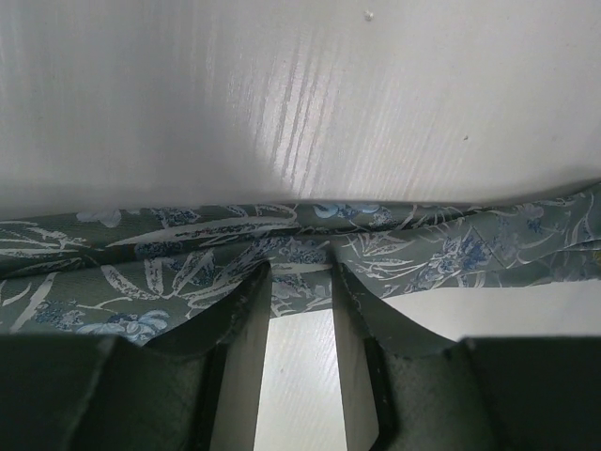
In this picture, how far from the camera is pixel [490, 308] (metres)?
It's about 0.215 metres away.
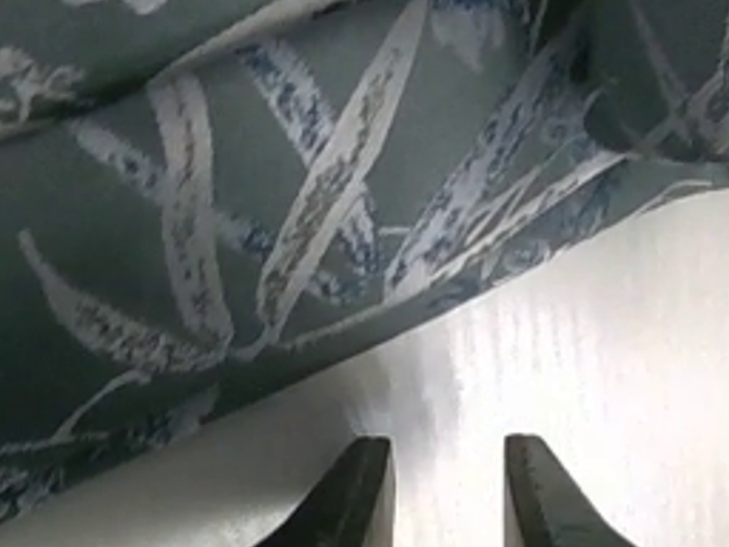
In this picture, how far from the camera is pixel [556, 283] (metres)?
It's about 0.157 metres away.
